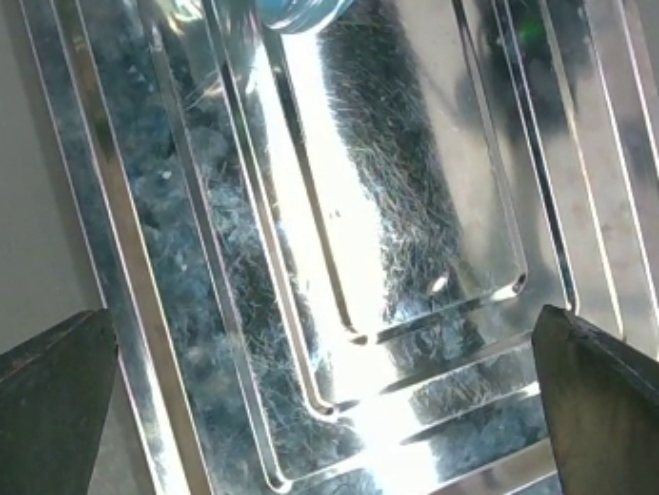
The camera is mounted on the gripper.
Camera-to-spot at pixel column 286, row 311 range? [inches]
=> 11.2 in
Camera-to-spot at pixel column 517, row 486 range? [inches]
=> 12.5 in
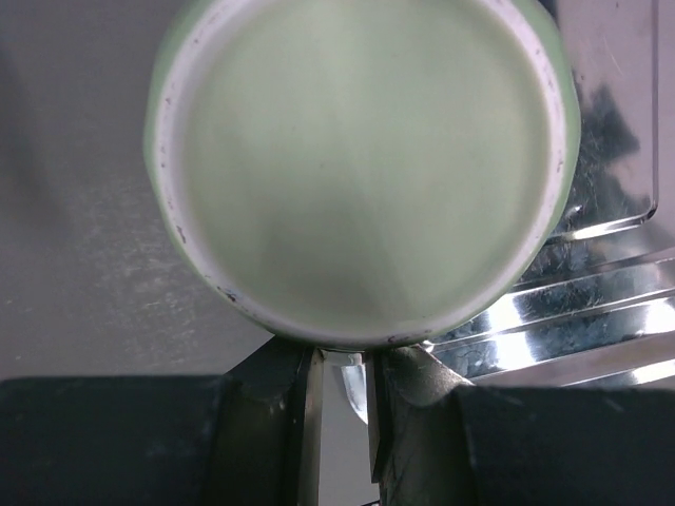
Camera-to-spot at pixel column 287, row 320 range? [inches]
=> 3.2 in
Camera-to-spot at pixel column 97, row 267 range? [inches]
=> 7.5 in
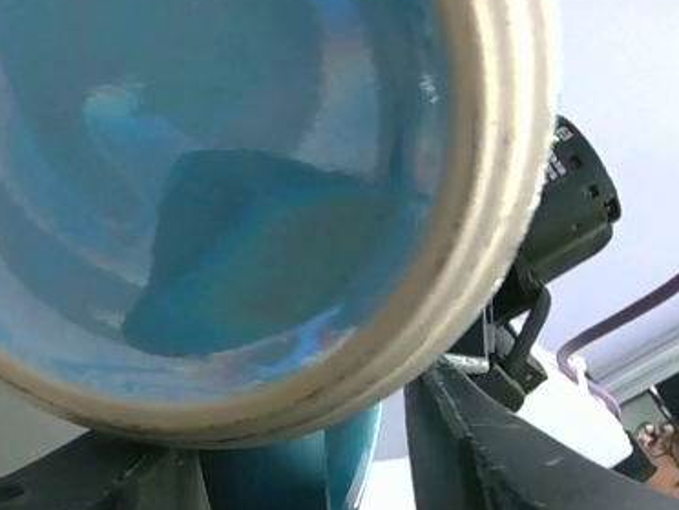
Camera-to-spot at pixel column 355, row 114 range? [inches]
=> 3.0 in
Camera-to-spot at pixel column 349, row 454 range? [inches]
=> 4.2 in
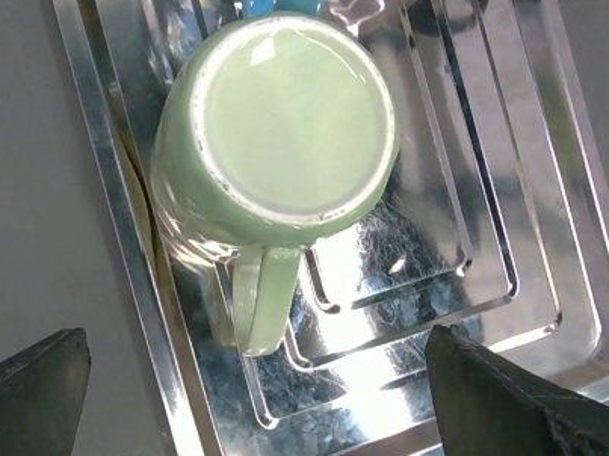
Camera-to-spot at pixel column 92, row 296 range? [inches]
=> 10.1 in
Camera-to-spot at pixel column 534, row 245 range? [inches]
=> 13.0 in
